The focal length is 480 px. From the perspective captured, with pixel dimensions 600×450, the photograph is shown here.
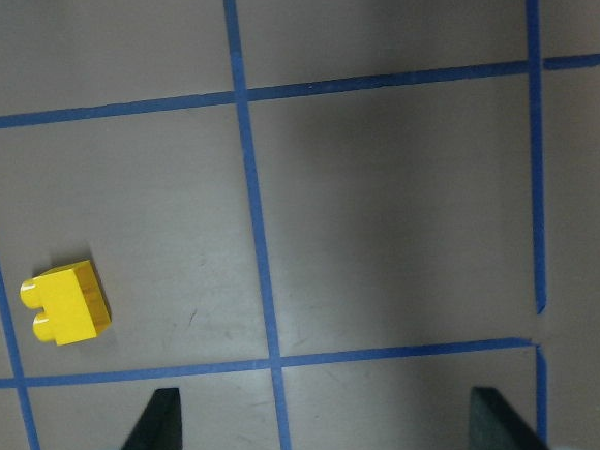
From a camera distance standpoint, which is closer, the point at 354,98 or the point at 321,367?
the point at 354,98

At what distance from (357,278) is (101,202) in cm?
23.2

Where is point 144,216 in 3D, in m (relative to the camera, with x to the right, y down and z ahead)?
(-0.135, -0.007, 0.415)

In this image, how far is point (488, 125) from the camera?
40.0 cm

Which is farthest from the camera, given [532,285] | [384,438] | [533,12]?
[384,438]

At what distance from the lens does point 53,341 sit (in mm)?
436

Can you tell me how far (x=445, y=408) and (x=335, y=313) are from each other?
137 millimetres

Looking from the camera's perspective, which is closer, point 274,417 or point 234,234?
point 234,234

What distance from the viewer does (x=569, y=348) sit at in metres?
0.435

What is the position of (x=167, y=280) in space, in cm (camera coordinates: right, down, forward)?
(-11.8, 5.0, 42.5)

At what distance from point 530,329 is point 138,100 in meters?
0.395

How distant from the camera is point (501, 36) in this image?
38.7cm

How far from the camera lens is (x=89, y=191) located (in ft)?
1.348

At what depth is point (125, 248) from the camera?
420 millimetres

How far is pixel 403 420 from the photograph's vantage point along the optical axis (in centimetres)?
44.8

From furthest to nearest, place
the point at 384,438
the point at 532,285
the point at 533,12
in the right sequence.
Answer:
1. the point at 384,438
2. the point at 532,285
3. the point at 533,12

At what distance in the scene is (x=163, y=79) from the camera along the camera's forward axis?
0.394m

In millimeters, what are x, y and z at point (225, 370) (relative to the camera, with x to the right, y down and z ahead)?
(-69, 134, 440)

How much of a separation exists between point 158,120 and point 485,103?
10.67 inches

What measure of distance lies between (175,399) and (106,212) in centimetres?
31.2

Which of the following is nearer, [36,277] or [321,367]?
[36,277]

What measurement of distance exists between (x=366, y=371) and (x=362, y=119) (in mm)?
226

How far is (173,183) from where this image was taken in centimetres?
40.9
